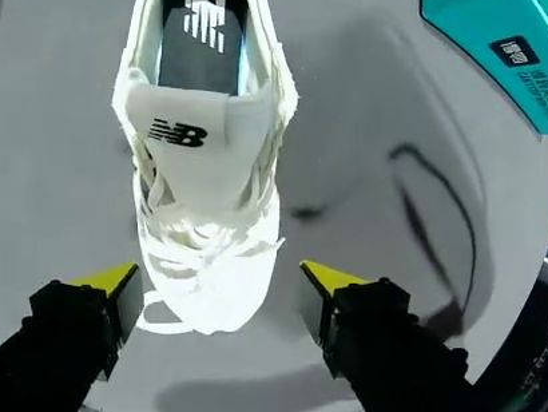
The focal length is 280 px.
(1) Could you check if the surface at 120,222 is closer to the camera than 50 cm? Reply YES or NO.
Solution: YES
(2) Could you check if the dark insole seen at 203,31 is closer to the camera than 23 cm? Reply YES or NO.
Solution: YES
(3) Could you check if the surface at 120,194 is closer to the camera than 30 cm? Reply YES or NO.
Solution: YES
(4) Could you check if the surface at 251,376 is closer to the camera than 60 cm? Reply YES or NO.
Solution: YES
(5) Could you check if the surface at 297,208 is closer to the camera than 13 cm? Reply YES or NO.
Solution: NO
